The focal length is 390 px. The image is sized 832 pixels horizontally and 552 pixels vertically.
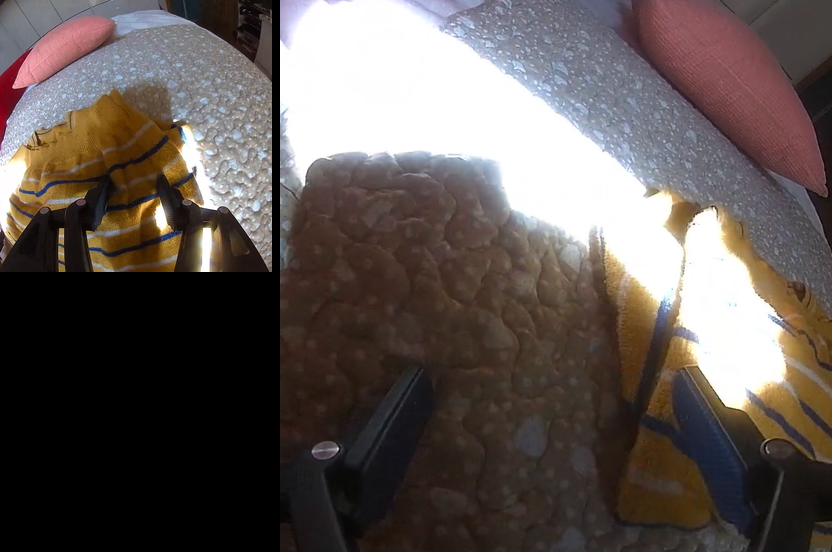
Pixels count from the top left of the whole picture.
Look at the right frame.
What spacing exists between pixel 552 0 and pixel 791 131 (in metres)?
0.39

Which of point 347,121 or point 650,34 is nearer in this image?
point 347,121

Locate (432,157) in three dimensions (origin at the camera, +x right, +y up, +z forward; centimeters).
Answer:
(-5.7, 5.4, 16.7)

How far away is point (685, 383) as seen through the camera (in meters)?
0.11

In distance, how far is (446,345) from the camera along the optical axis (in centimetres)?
13.0

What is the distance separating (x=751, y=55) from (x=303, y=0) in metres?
0.54

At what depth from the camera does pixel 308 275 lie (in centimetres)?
11.0

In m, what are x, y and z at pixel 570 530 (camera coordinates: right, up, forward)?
(0.006, -0.094, 0.121)

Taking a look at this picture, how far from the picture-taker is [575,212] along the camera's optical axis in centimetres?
21.3

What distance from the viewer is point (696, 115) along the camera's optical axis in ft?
1.50

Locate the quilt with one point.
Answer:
[430,285]

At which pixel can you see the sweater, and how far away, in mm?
(764, 385), 175 mm

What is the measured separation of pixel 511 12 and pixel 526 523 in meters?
0.39

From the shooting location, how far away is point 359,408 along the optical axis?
10.2cm

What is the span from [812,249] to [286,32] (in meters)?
0.76

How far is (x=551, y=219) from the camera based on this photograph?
19.7 cm

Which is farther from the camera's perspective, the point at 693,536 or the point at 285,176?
the point at 693,536

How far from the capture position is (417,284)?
0.439ft

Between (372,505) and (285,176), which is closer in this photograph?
(372,505)
